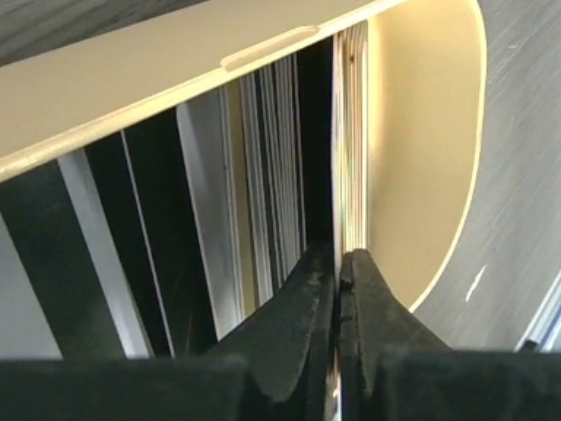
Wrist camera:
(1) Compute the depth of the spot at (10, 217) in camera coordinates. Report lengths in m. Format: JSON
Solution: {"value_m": 0.127}
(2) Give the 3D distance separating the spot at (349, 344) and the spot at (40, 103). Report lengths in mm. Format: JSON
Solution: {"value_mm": 58}
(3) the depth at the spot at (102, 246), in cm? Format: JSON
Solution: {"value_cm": 14.8}
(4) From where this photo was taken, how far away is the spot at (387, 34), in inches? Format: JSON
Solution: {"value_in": 7.4}
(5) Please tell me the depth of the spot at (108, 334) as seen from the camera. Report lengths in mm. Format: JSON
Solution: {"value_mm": 159}
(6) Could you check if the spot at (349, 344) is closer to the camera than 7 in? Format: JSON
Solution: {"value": true}
